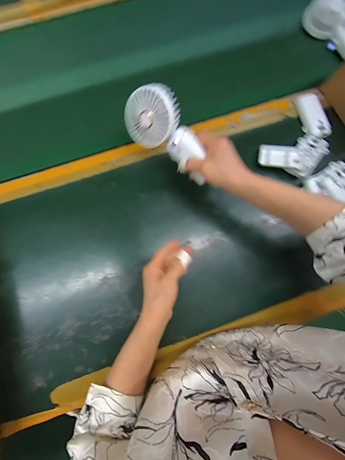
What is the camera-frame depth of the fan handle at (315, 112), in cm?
43.1
